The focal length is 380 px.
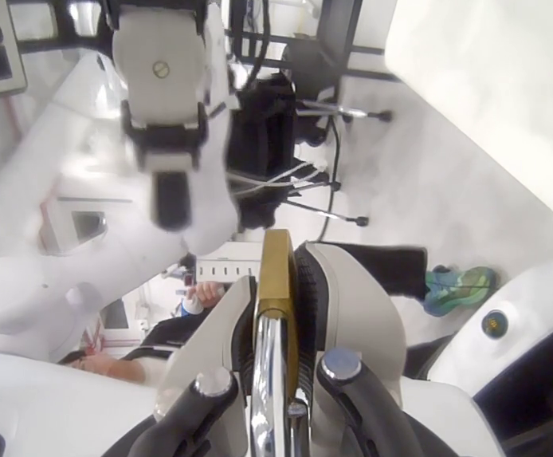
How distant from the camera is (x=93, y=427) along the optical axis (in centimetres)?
29.6

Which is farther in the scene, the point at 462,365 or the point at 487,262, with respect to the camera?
the point at 487,262

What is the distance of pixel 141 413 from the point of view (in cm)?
31.9

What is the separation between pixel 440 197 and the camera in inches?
55.00

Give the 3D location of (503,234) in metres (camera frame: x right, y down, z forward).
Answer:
(0.654, 0.012, 1.070)

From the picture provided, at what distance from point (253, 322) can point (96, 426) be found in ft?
0.906

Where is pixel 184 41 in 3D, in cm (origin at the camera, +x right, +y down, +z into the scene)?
(-4.7, -9.7, 21.2)

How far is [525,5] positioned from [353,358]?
349 millimetres

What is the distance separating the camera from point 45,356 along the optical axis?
450mm

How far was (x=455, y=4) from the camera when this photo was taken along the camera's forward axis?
39.1cm

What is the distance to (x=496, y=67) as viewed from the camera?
1.089 ft

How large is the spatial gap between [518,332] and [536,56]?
436mm

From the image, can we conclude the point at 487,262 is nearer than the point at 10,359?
No

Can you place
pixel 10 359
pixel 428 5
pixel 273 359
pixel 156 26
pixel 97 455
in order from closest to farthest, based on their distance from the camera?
pixel 273 359, pixel 156 26, pixel 97 455, pixel 10 359, pixel 428 5

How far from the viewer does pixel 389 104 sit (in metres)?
1.809

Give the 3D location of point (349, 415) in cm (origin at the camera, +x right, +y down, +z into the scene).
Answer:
(1.5, 3.7, 7.2)

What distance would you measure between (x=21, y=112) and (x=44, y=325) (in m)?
4.968

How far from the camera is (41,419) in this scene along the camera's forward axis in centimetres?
28.6

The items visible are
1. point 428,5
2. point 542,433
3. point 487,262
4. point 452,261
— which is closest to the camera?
point 428,5

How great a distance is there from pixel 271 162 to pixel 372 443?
182.5 cm

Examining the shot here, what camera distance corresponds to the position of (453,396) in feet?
1.266

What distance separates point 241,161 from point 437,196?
81.1 centimetres

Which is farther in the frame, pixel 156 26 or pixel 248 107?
pixel 248 107
